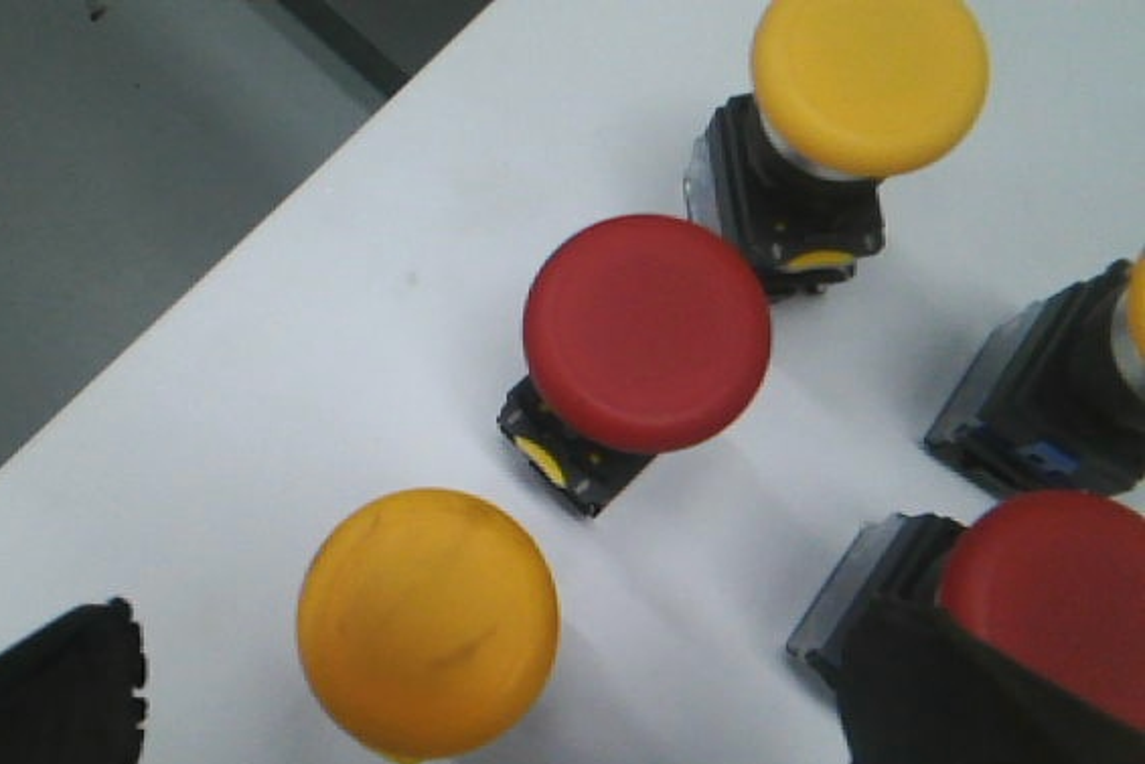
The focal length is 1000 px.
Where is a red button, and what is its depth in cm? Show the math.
Pixel: (647, 319)
Edges: (523, 334), (769, 334)
Apparent size = 769 − 523 = 246 px
Real size ≈ 3.7 cm
Depth = focal length × real size ÷ apparent size = 1000 × 3.7 ÷ 246 = 15.0 cm
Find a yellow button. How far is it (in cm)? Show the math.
Pixel: (872, 86)
Edges: (754, 89), (985, 89)
Apparent size = 985 − 754 = 231 px
Real size ≈ 3.6 cm
Depth = focal length × real size ÷ apparent size = 1000 × 3.6 ÷ 231 = 15.6 cm
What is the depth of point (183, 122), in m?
1.031
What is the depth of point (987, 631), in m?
0.143
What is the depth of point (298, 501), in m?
0.220
